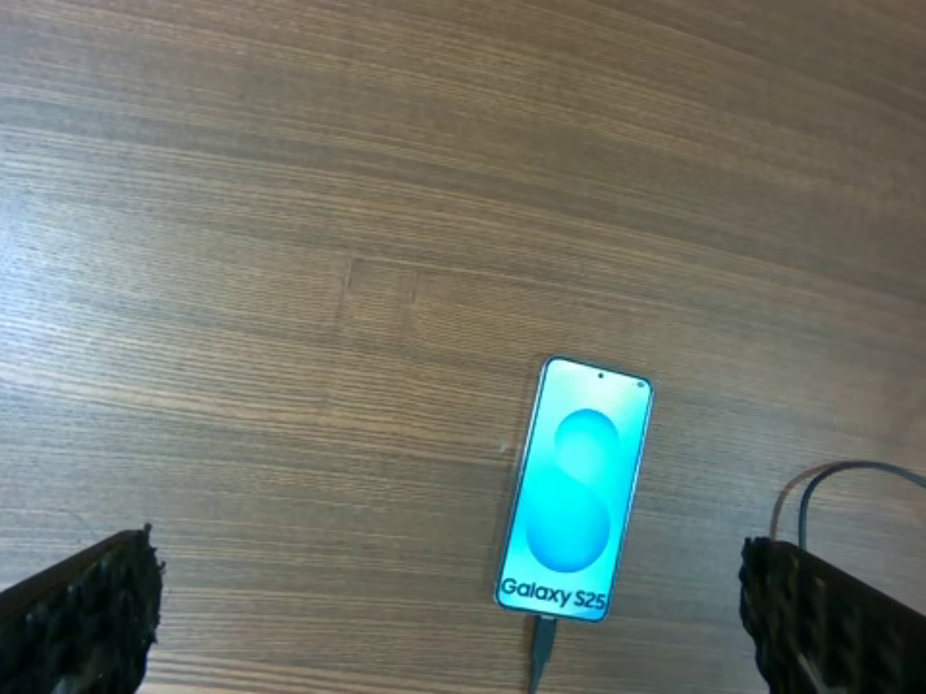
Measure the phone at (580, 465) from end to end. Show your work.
Physical size ~ 14.4 cm
Edges: (548, 613), (602, 368)
Size in pixels = sqrt((602 - 548)**2 + (613 - 368)**2) = 251 px
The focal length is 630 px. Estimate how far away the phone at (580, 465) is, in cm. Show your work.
Depth = focal length * physical size / size in pixels = 630 * 14.4 / 251 = 36.1 cm
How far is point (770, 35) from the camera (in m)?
0.419
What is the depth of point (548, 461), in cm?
36.1
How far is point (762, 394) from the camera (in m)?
0.404
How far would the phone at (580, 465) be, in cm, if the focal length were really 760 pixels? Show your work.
Depth = focal length * physical size / size in pixels = 760 * 14.4 / 251 = 43.6 cm
